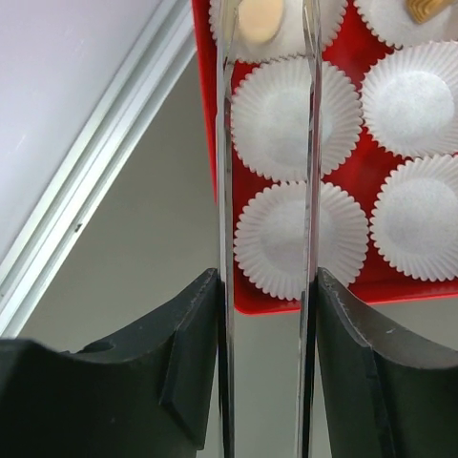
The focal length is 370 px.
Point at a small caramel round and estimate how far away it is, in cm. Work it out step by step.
Location: (260, 16)
Endpoints: (239, 21), (281, 21)
Size in the image = 281 - 239 = 42 px
Physical size: about 2.4 cm
Depth = focal length * physical size / size in the image = 370 * 2.4 / 42 = 21.1 cm
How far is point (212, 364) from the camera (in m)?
0.126
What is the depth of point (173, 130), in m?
0.256
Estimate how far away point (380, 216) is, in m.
0.223
